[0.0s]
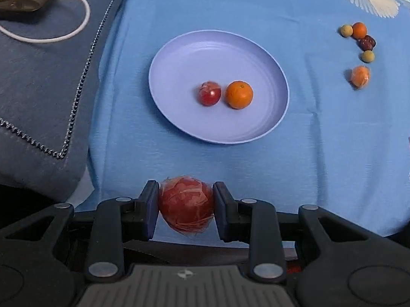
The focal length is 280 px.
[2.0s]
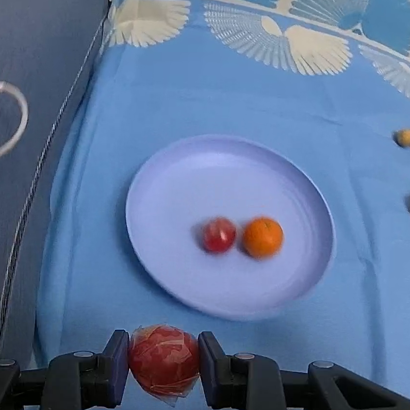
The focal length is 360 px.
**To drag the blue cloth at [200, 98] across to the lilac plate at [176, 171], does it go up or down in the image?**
Down.

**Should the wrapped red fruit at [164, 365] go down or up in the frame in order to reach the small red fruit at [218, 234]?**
Up.

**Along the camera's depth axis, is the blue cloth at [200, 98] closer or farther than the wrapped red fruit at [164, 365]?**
Farther.

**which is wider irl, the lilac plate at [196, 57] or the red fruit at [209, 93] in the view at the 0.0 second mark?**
The lilac plate.

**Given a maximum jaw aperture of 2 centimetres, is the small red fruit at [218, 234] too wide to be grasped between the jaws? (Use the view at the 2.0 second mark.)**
Yes.

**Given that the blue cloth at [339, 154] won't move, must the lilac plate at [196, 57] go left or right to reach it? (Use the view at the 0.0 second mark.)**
Right.

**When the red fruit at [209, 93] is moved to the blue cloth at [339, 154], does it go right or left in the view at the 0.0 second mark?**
Right.

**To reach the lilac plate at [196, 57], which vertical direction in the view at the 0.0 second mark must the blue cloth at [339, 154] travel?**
Up.

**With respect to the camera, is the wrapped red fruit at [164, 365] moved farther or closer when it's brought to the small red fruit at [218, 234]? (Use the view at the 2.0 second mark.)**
Farther.

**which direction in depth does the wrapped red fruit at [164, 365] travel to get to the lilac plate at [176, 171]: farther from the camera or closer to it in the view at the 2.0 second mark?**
Farther.

